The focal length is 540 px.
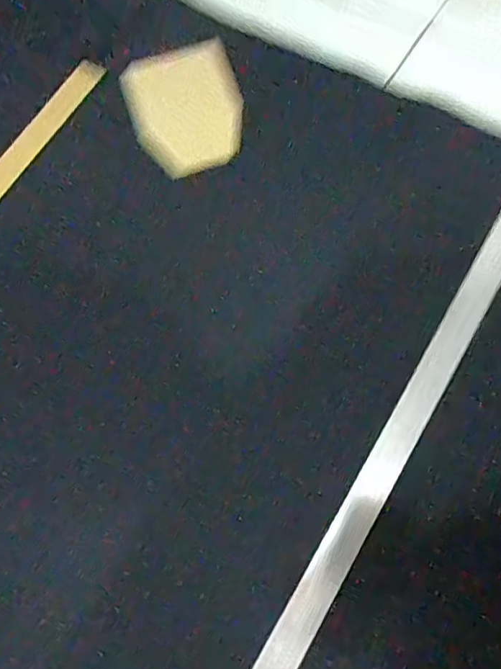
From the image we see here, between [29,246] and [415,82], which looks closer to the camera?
[29,246]

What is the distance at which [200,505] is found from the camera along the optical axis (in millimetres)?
605

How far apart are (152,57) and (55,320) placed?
311mm

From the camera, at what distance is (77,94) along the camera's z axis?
0.592m

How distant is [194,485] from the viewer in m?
0.614

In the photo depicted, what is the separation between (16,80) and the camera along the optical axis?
581 mm

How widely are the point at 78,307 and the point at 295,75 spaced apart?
35.3 cm

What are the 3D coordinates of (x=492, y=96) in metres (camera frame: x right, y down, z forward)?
(0.333, -0.327, 0.752)

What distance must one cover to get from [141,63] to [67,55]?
0.261 feet

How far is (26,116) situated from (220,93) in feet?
0.703

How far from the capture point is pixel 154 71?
0.603 meters

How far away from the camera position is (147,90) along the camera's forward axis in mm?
607

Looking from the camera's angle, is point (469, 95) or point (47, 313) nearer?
point (47, 313)

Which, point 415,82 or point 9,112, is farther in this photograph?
point 415,82

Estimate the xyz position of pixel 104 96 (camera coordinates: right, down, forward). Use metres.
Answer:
(-0.161, -0.263, 0.599)

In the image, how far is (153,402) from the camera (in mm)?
623

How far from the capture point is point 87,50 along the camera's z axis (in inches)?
23.44

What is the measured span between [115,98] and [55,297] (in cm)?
23.2

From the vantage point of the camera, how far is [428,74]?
0.760 m

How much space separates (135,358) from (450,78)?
57.3 centimetres

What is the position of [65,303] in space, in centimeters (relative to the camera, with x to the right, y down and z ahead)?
(-20.9, -3.5, 60.8)
